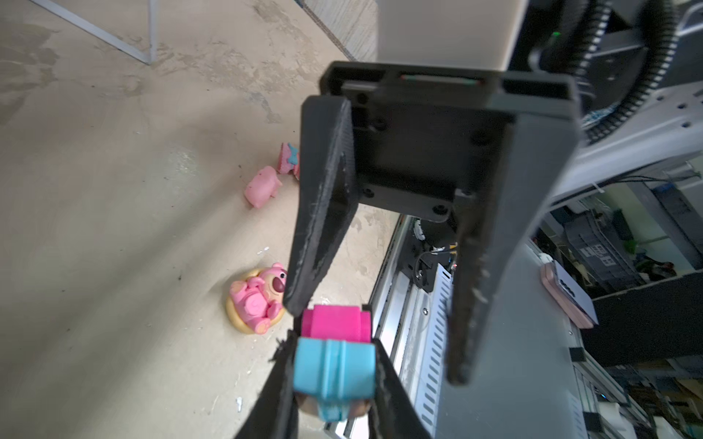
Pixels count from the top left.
Prompt: I need to know which of the toy car near (x=334, y=361) and the point at (x=71, y=279) is farther from the camera.
Response: The point at (x=71, y=279).

Prompt: farther from camera: the point at (x=300, y=267) than the point at (x=389, y=266)? True or false?
Response: False.

Prompt: Say how far the point at (x=556, y=403) is from the toy car near (x=334, y=361). In centimeters, please.
Response: 61.8 cm.

Prompt: Tell me the distance between the camera and the point at (x=312, y=60). In centimeters, please.
Response: 48.4 cm.

Prompt: the point at (x=138, y=164) further than 10 cm from cam
True or false?
Response: True.

Prompt: Find the depth of the point at (x=529, y=104). In centimeters, please.
Response: 8.4 cm.

Prompt: Give me the range from the camera to the point at (x=556, y=403). In centimeters, please.
Response: 44.9 cm.

